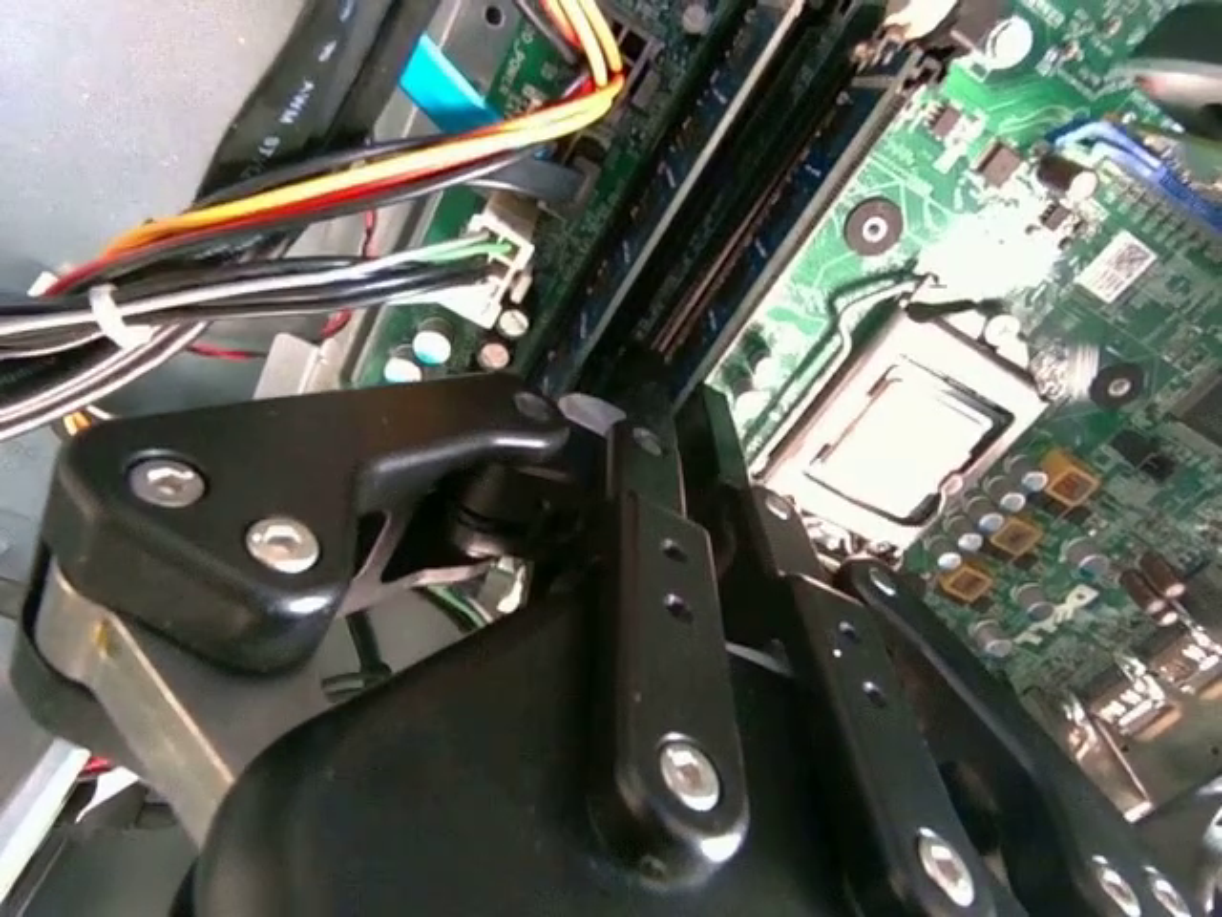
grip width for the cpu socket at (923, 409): 0.055 m
